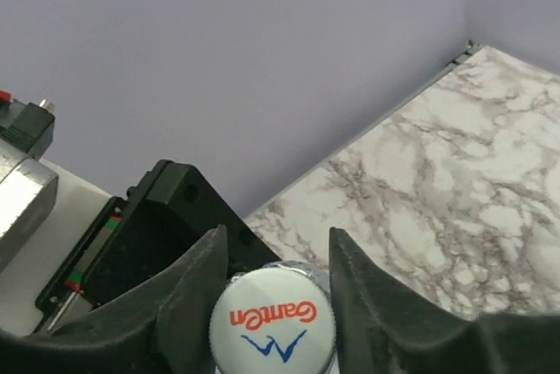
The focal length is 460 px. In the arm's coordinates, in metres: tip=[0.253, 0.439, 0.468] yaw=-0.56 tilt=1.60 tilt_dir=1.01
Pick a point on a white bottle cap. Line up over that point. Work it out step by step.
White bottle cap: pixel (272, 319)
Going straight down, the gripper lands: below the picture
Error right in the picture ≈ 0.006 m
Error up in the picture ≈ -0.038 m, ignoring height (the point only appears above the landing spot because of the viewpoint)
Picture right, in the arm's axes = (cos(yaw), sin(yaw)) = (cos(-0.56), sin(-0.56)) = (0.847, -0.531)
Picture up, in the arm's axes = (-sin(yaw), cos(yaw)) = (0.531, 0.847)
Move = error right × picture right + error up × picture up = 0.006 × (0.847, -0.531) + (-0.038) × (0.531, 0.847) = (-0.015, -0.035) m
Target = tip + move = (0.253, 0.439) + (-0.015, -0.035) = (0.238, 0.404) m
Length of the move = √((-0.015)² + (-0.035)²) = 0.038 m
Lined up before moving (within 0.02 m)? 0.038 ≥ 0.02, so no
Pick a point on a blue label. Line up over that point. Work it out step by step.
Blue label: pixel (272, 345)
Going straight down, the gripper lands: below the picture
Error right in the picture ≈ 0.005 m
Error up in the picture ≈ -0.043 m, ignoring height (the point only appears above the landing spot because of the viewpoint)
Picture right, in the arm's axes = (cos(yaw), sin(yaw)) = (cos(-0.56), sin(-0.56)) = (0.847, -0.531)
Picture up, in the arm's axes = (-sin(yaw), cos(yaw)) = (0.531, 0.847)
Move = error right × picture right + error up × picture up = 0.005 × (0.847, -0.531) + (-0.043) × (0.531, 0.847) = (-0.019, -0.039) m
Target = tip + move = (0.253, 0.439) + (-0.019, -0.039) = (0.234, 0.400) m
Length of the move = √((-0.019)² + (-0.039)²) = 0.043 m
Lined up before moving (within 0.02 m)? 0.043 ≥ 0.02, so no
